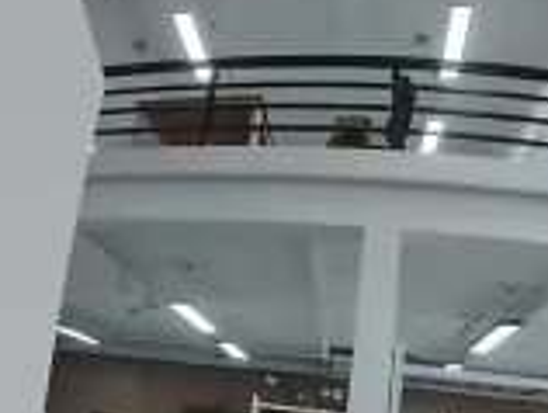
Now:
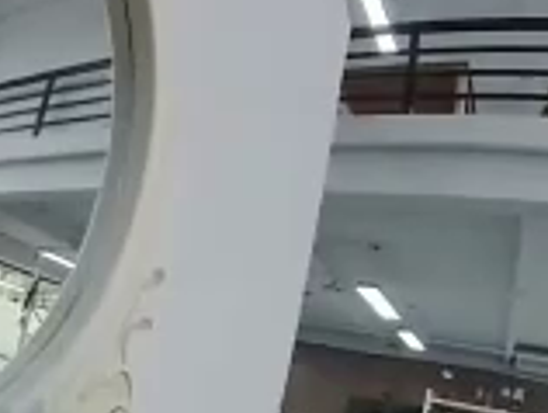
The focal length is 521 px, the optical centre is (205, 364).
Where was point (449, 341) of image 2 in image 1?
[269, 349]
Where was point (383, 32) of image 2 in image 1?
[191, 66]
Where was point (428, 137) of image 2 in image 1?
[220, 167]
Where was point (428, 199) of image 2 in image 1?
[223, 223]
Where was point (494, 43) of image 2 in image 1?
[288, 79]
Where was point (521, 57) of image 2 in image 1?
[313, 91]
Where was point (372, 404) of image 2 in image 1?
[206, 412]
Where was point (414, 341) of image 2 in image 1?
[236, 351]
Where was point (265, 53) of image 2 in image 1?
out of view
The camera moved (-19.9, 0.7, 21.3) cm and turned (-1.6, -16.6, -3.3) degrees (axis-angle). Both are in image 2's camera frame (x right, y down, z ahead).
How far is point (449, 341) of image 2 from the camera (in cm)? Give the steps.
In image 1: (269, 349)
Lens distortion: too large to triangulate
Depth by eye ≈ 517.3 cm
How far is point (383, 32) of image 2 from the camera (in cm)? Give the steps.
In image 1: (191, 66)
Lens distortion: too large to triangulate
Depth by eye ≈ 305.7 cm
